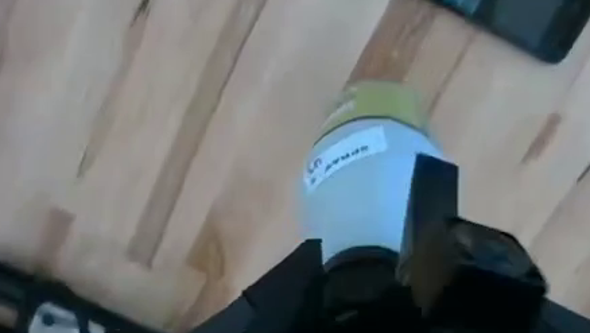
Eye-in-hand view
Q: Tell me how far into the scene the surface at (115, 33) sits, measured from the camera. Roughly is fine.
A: 31 cm
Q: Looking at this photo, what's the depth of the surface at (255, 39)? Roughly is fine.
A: 30 cm
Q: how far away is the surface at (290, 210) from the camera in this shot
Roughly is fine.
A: 32 cm
